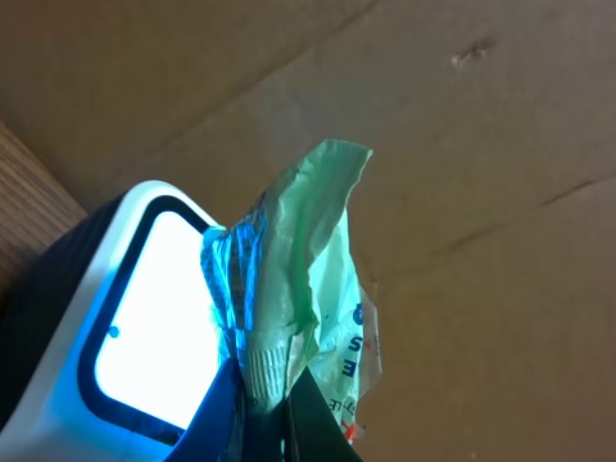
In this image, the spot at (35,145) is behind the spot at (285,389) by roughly 14.5 cm.
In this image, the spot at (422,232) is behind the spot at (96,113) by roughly 3.4 cm.
